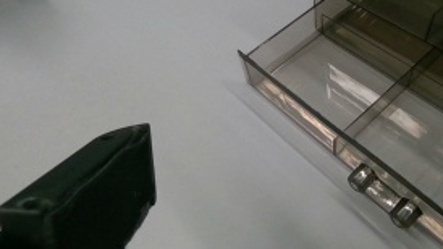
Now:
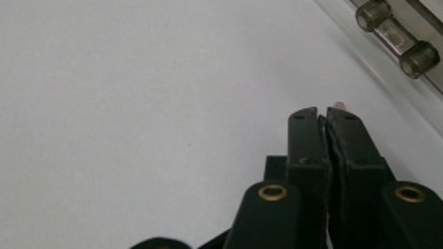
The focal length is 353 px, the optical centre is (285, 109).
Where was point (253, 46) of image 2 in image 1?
[268, 212]
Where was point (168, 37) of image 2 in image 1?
[197, 213]
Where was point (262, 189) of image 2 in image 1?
on the gripper
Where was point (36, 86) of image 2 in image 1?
out of view
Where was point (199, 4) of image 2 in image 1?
[220, 179]
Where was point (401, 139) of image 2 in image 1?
out of view
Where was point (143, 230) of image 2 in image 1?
out of view
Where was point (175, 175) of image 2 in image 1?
out of view
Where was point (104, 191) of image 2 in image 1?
out of view
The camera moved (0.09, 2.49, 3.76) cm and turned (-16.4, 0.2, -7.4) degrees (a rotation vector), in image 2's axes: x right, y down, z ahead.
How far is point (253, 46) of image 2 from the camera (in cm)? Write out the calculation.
Same point in image 1: (268, 212)
Lens distortion: small
Without the rotation = (268, 212) rotated by (16.4, -0.2, 7.4) degrees = (261, 105)
Parallax in y = 105 − 46 = 59 px
Pixels from centre = 105 − 109 = -4 px
Depth = (focal length × move down − pixels from centre × move ahead) ÷ parallax = (353 × 2.49 − (-4) × 3.76) ÷ 59 = (878.97 − (-15.04)) ÷ 59 = 894.01 ÷ 59 = 15.2 cm
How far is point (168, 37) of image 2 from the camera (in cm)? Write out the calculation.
Same point in image 1: (197, 213)
Lens distortion: small
Without the rotation = (197, 213) rotated by (16.4, -0.2, 7.4) degrees = (193, 98)
Parallax in y = 98 − 37 = 61 px
Pixels from centre = 98 − 109 = -11 px
Depth = (focal length × move down − pixels from centre × move ahead) ÷ parallax = (353 × 2.49 − (-11) × 3.76) ÷ 61 = (878.97 − (-41.36)) ÷ 61 = 920.33 ÷ 61 = 15.1 cm
